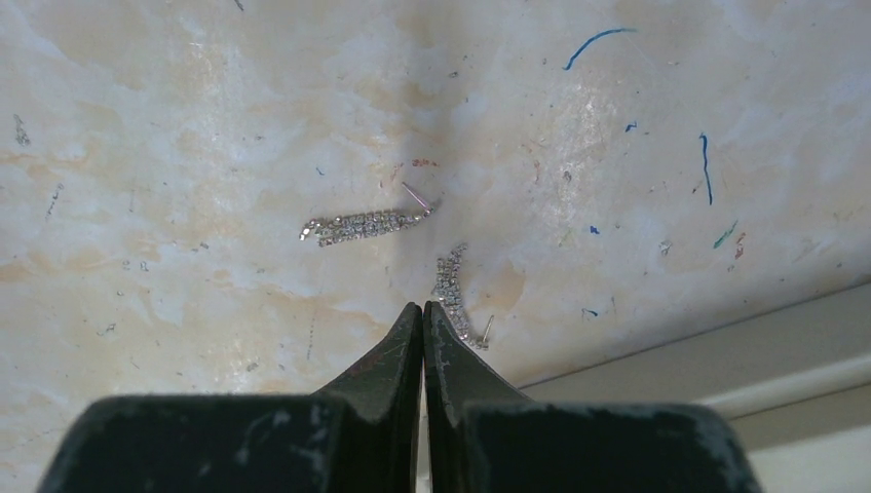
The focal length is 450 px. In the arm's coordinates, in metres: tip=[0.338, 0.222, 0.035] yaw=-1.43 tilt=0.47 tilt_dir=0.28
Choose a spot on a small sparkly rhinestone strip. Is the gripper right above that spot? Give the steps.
Small sparkly rhinestone strip: at (446, 290)
Going straight down, the gripper lands at: (428, 285)
Offset right in the picture ≈ 0.007 m
Offset up in the picture ≈ -0.002 m
Picture right, in the arm's axes = (cos(yaw), sin(yaw)) = (cos(-1.43), sin(-1.43)) = (0.140, -0.990)
Picture up, in the arm's axes = (-sin(yaw), cos(yaw)) = (0.990, 0.140)
Move = offset right × picture right + offset up × picture up = 0.007 × (0.140, -0.990) + (-0.002) × (0.990, 0.140) = (-0.001, -0.007) m
Goal = tip + move = (0.338, 0.222) + (-0.001, -0.007) = (0.337, 0.215) m
Distance to move = √((-0.001)² + (-0.007)²) = 0.007 m
Lined up (within 0.02 m)? 0.007 < 0.02, so yes
